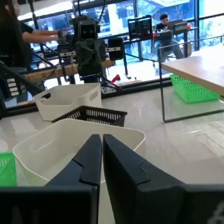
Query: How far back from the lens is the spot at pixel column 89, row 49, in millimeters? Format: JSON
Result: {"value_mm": 551}
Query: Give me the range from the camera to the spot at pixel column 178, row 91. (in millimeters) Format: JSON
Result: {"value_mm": 631}
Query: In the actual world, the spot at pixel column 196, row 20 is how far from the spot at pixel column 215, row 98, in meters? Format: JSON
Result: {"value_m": 2.815}
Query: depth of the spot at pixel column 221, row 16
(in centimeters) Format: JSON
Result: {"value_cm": 298.5}
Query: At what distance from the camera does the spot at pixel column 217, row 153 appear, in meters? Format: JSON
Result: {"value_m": 0.364}
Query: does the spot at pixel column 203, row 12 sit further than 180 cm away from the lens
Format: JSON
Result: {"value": true}
